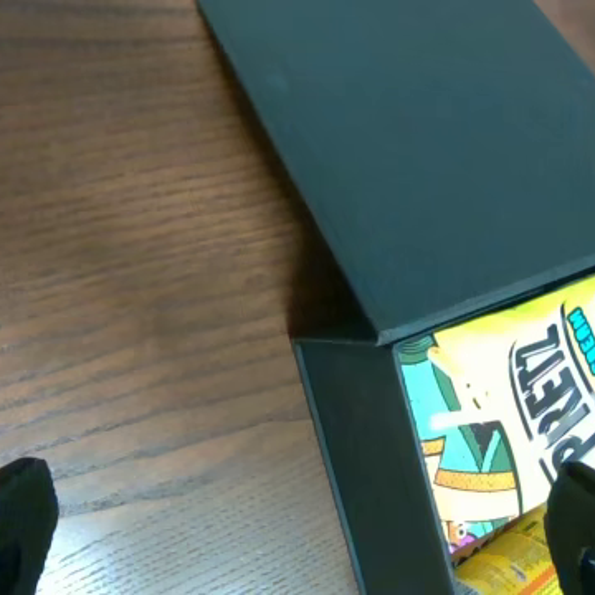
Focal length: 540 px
[INFO] gripper advance to level with the box near (x=488, y=187) (metres): 0.152
[INFO] the box near (x=488, y=187) vert. offset from the gripper's centerline, wrist cam (metres; use signs: + is up): 0.014
[INFO] the box near (x=488, y=187) left/right from fingers (metres; count left as positive): -0.081
